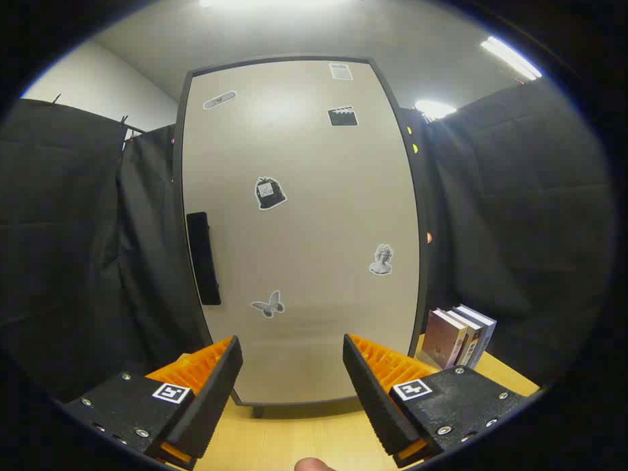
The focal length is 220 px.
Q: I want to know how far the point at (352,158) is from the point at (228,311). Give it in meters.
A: about 0.317m
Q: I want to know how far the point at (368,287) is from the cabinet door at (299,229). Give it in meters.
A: about 0.139m
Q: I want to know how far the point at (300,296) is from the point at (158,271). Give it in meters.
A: about 0.847m
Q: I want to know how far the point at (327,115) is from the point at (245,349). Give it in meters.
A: about 0.443m
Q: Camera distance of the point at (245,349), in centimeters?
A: about 30.3cm
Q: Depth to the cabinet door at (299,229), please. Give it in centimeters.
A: about 30.0cm
